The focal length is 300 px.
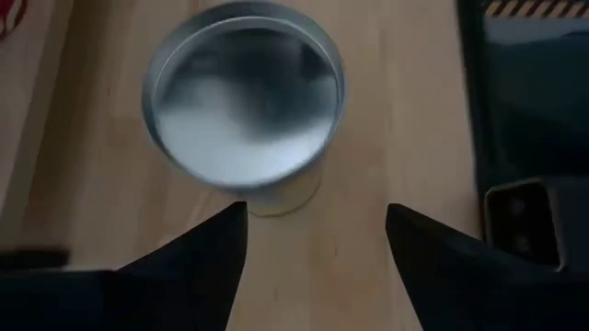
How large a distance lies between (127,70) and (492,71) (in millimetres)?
256

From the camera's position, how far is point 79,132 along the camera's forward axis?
0.645ft

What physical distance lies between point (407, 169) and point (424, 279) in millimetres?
116

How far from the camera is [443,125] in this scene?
196 mm

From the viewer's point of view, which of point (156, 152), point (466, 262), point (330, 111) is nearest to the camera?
point (466, 262)

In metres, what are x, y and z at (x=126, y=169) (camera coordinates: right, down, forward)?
(-0.109, 0.001, 0.190)

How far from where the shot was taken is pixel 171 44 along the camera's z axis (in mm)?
113

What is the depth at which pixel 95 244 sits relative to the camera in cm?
17.9

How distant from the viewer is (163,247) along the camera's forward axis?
2.74 inches

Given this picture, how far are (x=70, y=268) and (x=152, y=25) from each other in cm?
17.3

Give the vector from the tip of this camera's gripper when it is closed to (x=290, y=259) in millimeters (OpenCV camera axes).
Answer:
(-14, 35, 66)

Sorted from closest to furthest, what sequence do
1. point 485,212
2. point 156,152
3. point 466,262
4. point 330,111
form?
1. point 466,262
2. point 330,111
3. point 485,212
4. point 156,152

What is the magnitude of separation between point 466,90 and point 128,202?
0.23 metres

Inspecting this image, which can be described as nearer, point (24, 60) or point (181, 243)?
point (181, 243)

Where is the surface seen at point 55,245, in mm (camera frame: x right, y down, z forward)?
(-146, 46, 178)

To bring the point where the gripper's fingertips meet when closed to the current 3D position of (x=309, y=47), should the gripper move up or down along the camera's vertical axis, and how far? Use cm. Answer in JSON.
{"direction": "up", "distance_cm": 6.4}

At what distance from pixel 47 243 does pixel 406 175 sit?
22.4 centimetres

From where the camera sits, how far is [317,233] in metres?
0.18

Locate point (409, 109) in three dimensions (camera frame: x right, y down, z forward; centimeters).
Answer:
(7.5, -3.9, 19.9)

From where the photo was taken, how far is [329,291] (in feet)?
0.56

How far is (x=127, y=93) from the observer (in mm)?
204

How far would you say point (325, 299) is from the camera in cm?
17.0

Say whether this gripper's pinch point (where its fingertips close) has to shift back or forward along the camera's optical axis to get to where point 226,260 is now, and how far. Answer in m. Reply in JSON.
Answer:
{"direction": "back", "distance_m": 0.029}

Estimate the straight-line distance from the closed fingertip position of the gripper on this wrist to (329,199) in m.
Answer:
0.08

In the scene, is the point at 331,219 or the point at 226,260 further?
the point at 331,219

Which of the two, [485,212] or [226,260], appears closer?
[226,260]

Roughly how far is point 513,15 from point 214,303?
27.2 centimetres
